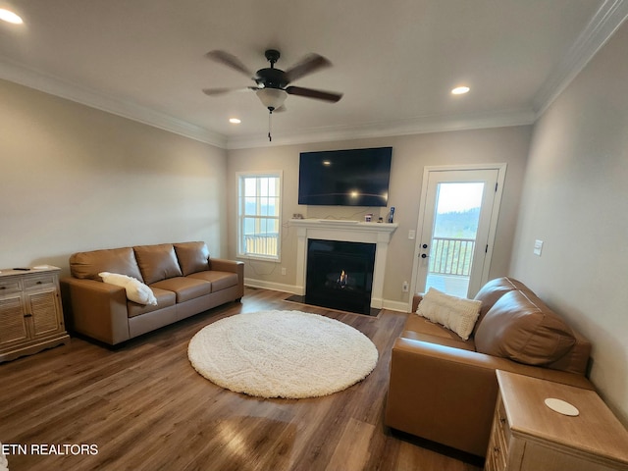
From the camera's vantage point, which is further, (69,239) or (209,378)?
(69,239)

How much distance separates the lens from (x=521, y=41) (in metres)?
1.81

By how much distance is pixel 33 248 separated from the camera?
2602mm

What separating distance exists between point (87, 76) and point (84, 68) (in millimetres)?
185

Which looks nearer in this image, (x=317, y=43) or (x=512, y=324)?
(x=512, y=324)

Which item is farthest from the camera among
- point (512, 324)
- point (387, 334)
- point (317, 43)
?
point (387, 334)

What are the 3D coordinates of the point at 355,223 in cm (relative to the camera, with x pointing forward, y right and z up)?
(379, 62, 18)

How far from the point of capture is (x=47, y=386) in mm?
1951

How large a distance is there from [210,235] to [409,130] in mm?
3734

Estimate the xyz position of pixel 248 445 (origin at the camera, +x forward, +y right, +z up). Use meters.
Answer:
(1.53, -0.39, -1.27)

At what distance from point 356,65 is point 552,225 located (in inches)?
82.8

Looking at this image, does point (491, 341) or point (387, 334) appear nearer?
point (491, 341)

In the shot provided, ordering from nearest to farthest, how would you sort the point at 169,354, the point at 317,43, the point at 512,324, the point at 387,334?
1. the point at 512,324
2. the point at 317,43
3. the point at 169,354
4. the point at 387,334

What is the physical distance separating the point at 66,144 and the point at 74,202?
2.06ft

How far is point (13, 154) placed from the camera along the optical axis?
243 cm

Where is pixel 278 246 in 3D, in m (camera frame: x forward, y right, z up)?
(4.56, -0.64, -0.20)

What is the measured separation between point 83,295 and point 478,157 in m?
4.69

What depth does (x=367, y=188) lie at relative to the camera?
148 inches

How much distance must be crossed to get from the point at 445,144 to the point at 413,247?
143 cm

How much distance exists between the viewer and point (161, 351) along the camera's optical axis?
2506 mm

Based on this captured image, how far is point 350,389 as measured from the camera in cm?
208

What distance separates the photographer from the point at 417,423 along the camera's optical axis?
154 cm

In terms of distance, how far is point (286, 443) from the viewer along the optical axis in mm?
1563
